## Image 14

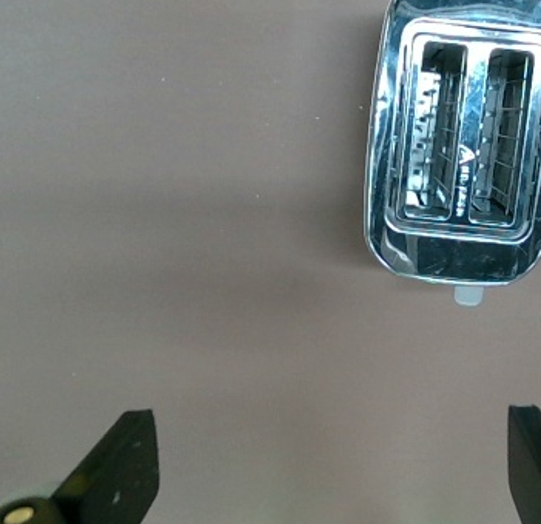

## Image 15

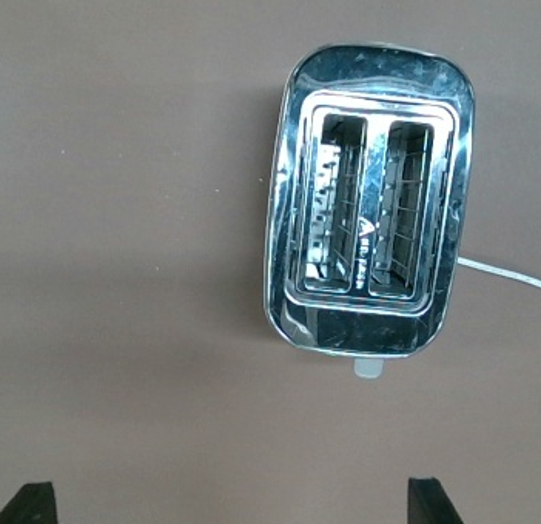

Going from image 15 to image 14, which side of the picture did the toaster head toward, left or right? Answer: right
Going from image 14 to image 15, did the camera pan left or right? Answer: right
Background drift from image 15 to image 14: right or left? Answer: right
